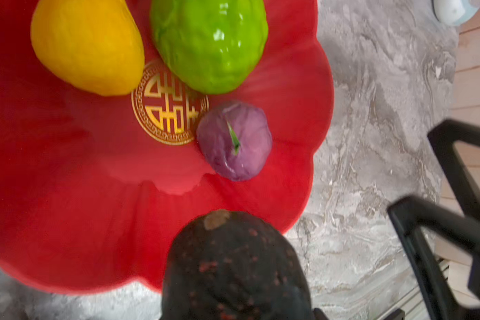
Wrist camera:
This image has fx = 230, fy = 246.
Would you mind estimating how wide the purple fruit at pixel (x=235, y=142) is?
5.2cm
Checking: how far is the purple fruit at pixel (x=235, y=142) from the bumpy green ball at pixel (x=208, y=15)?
6.8cm
